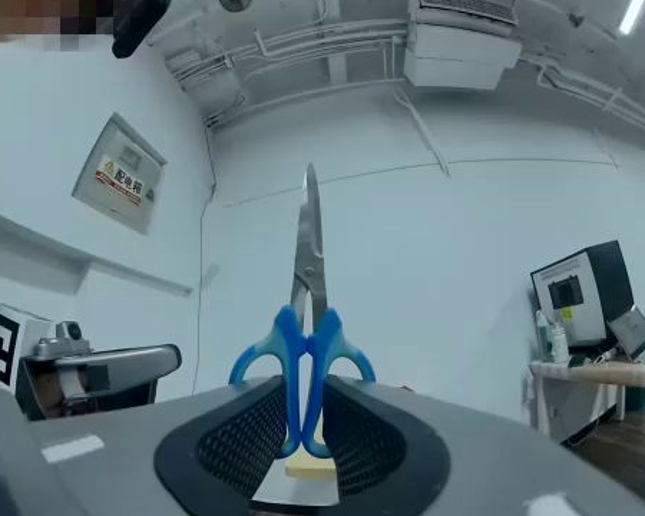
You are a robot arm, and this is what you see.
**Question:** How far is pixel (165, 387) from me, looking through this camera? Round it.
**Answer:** 35 inches

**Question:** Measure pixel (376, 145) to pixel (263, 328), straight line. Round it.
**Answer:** 62 inches

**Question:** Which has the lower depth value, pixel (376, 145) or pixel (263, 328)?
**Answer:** Pixel (263, 328)

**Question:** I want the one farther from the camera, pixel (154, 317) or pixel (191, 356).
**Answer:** Pixel (191, 356)

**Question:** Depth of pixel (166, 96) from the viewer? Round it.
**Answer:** 47 inches

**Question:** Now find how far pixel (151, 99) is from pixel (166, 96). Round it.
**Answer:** 8 inches

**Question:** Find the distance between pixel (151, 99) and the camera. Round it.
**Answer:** 41 inches

